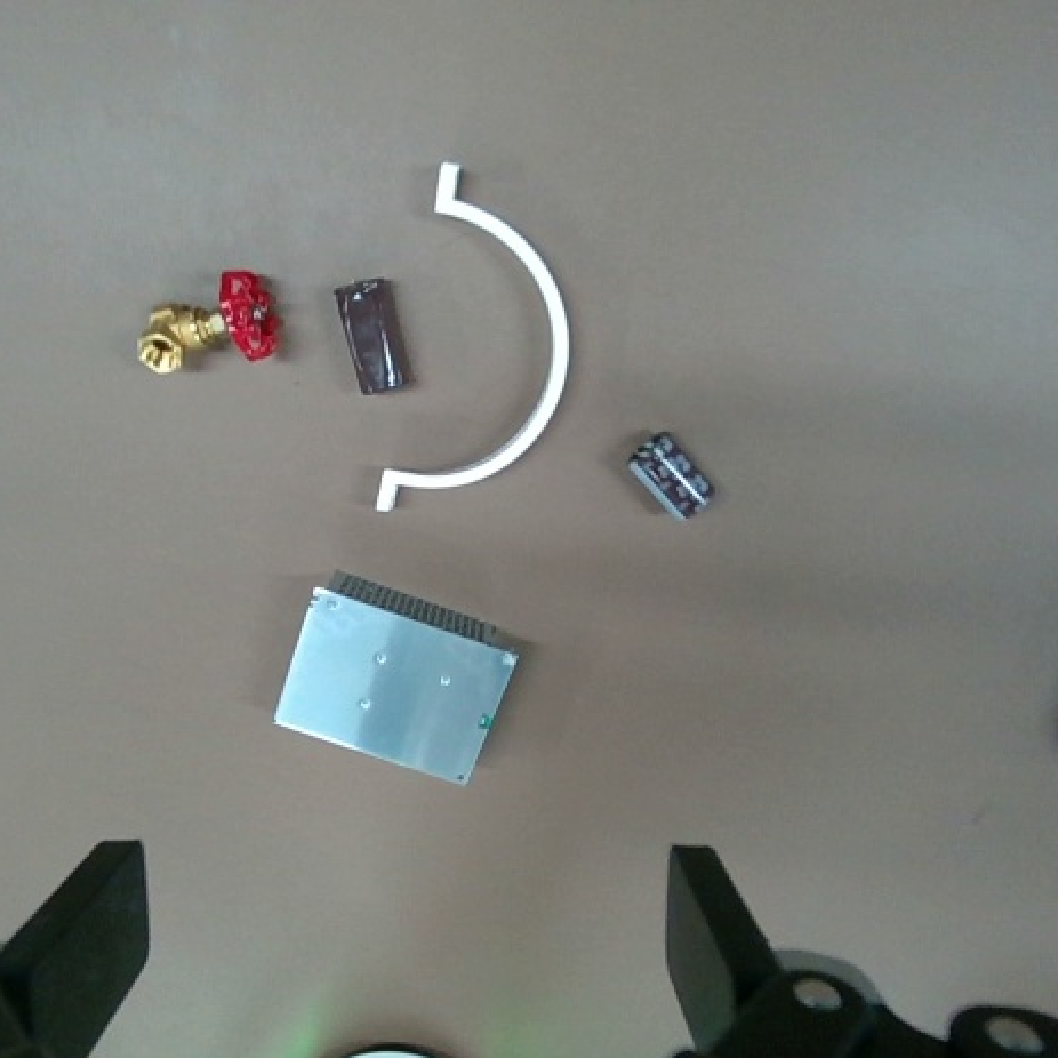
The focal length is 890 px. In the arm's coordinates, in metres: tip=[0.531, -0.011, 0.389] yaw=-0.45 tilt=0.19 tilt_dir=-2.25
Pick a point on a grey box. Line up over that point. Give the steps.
Grey box: at (398, 682)
Spot straight below the gripper: (472, 485)
Gap right in the image ≈ -0.047 m
Gap up in the image ≈ -0.116 m
Image right, in the arm's axes = (cos(yaw), sin(yaw)) = (cos(-0.45), sin(-0.45)) = (0.900, -0.435)
Image up, in the arm's axes = (-sin(yaw), cos(yaw)) = (0.435, 0.900)
Move = gap right × image right + gap up × image up = -0.047 × (0.900, -0.435) + (-0.116) × (0.435, 0.900) = (-0.093, -0.084) m
New position = tip + move = (0.531, -0.011) + (-0.093, -0.084) = (0.438, -0.095) m
Distance to move = √((-0.093)² + (-0.084)²) = 0.125 m
Lined up before moving (within 0.02 m)? 0.125 ≥ 0.02, so no
